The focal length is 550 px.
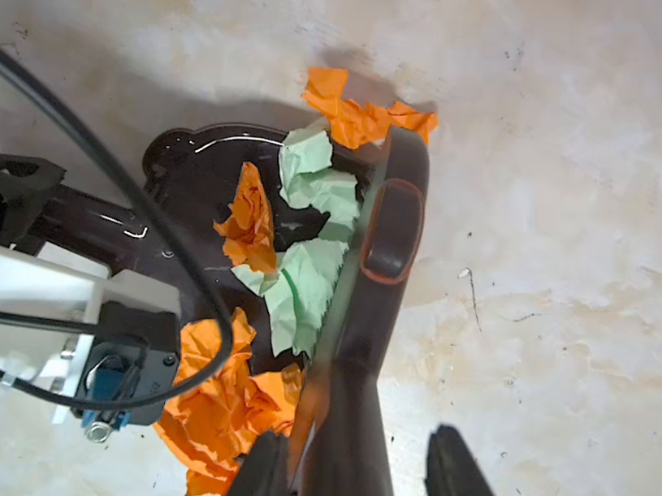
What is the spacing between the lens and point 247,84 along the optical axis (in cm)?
30.6

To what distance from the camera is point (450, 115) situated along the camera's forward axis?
1.004 ft

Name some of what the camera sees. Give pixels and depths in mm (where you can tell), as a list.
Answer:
- scraps (306,282): 297 mm
- brush (387,232)

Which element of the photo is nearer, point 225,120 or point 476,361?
point 225,120

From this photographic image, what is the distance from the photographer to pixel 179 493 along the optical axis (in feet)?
1.140

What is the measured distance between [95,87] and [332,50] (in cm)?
13.6

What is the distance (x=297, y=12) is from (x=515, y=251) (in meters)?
0.180

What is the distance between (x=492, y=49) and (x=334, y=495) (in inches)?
10.76

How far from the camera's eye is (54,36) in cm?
30.4

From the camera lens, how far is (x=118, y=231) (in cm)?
30.2

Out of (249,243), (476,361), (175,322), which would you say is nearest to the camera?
(175,322)

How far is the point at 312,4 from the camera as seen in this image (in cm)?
29.7

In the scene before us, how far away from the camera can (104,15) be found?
0.301m

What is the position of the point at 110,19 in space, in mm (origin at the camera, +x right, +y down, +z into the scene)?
(-126, -123, 302)

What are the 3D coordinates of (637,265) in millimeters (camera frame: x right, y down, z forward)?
(179, 8, 318)

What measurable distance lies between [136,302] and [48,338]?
30 millimetres

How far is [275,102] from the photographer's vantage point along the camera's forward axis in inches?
12.10

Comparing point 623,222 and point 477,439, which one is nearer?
point 623,222
